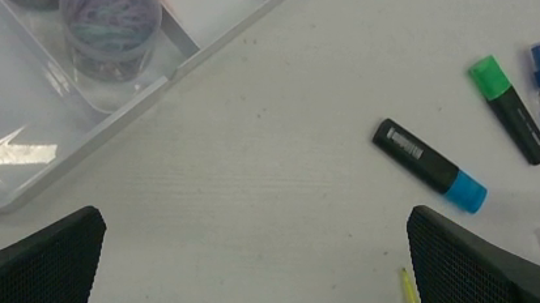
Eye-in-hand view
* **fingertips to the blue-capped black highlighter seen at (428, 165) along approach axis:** 18.3 centimetres.
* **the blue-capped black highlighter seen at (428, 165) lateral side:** Right.
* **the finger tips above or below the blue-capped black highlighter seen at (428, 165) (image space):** Below.
